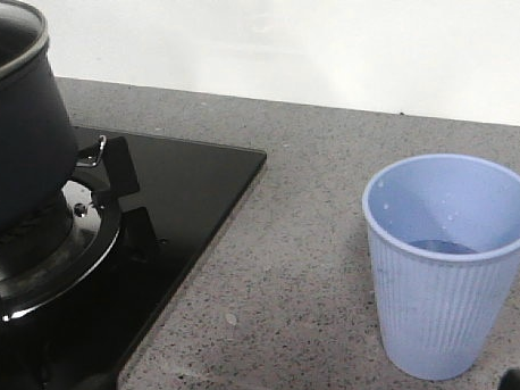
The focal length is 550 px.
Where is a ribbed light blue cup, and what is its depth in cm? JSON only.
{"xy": [454, 221], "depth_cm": 30.6}
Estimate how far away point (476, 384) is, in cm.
31.2
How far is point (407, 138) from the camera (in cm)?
50.3
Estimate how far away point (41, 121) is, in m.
0.329
